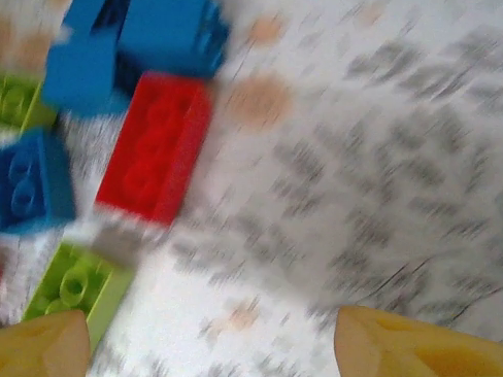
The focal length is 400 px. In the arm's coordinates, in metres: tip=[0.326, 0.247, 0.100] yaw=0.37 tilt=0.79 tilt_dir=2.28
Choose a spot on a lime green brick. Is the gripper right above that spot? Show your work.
Lime green brick: pixel (1, 99)
Going straight down, the gripper lands at: (274, 315)
Gap right in the image: about -0.137 m
Gap up in the image: about 0.113 m
Image right, in the arm's axes = (cos(yaw), sin(yaw)) = (cos(0.37), sin(0.37)) = (0.932, 0.362)
Image up, in the arm's axes = (-sin(yaw), cos(yaw)) = (-0.362, 0.932)
Move = gap right * image right + gap up * image up = -0.137 * (0.932, 0.362) + 0.113 * (-0.362, 0.932) = (-0.169, 0.056) m
Target = tip + move = (0.326, 0.247) + (-0.169, 0.056) = (0.157, 0.303) m
Length of the move = sqrt((-0.169)^2 + 0.056^2) = 0.178 m
Lined up (within 0.02 m)? 0.178 >= 0.02, so no
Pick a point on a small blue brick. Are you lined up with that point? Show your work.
Small blue brick: pixel (33, 189)
Going straight down, the gripper lands at: (274, 315)
Gap right in the image: about -0.110 m
Gap up in the image: about 0.061 m
Image right, in the arm's axes = (cos(yaw), sin(yaw)) = (cos(0.37), sin(0.37)) = (0.932, 0.362)
Image up, in the arm's axes = (-sin(yaw), cos(yaw)) = (-0.362, 0.932)
Move = gap right * image right + gap up * image up = -0.110 * (0.932, 0.362) + 0.061 * (-0.362, 0.932) = (-0.125, 0.017) m
Target = tip + move = (0.326, 0.247) + (-0.125, 0.017) = (0.201, 0.264) m
Length of the move = sqrt((-0.125)^2 + 0.017^2) = 0.126 m
Lined up (within 0.02 m)? 0.126 >= 0.02, so no
